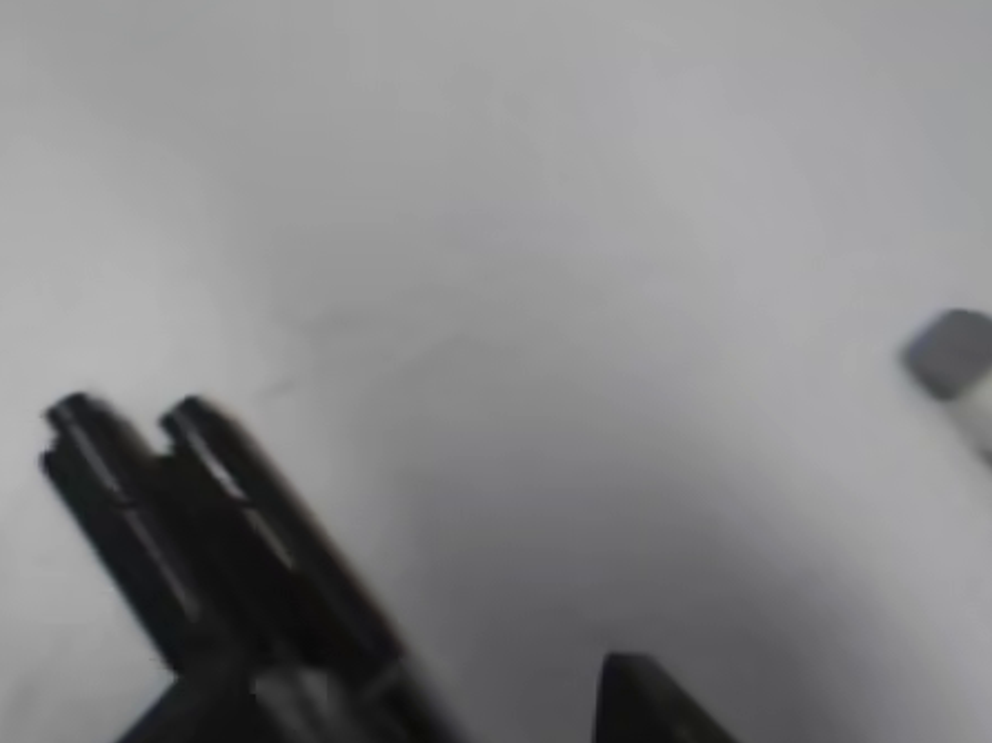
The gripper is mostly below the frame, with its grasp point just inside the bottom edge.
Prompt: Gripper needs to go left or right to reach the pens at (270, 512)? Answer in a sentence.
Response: In the photo, the pens at (270, 512) are found to the left of the gripper.

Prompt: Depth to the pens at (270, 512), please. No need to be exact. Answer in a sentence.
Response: The camera depth at the pens at (270, 512) is 164 mm.

